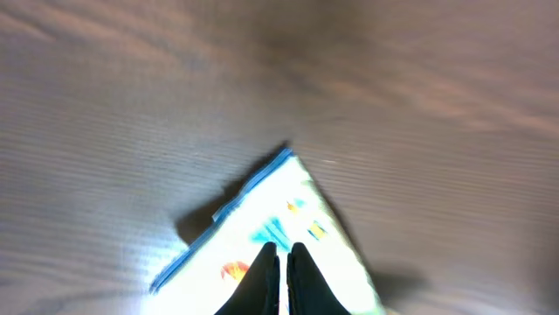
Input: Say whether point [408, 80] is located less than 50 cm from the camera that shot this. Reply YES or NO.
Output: YES
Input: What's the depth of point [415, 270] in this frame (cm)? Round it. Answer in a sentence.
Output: It's 26 cm away.
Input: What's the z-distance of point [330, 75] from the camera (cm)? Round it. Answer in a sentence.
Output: The camera is 22 cm from point [330, 75].
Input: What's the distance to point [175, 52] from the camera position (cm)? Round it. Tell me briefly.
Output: Maybe 20 cm.
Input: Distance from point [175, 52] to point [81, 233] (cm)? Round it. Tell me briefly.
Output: Approximately 15 cm.
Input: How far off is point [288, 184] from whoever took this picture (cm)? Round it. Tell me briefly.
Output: Close to 22 cm.
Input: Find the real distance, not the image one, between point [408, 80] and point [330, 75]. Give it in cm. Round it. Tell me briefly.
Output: approx 7 cm
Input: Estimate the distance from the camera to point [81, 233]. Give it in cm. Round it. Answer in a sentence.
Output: The depth is 21 cm.
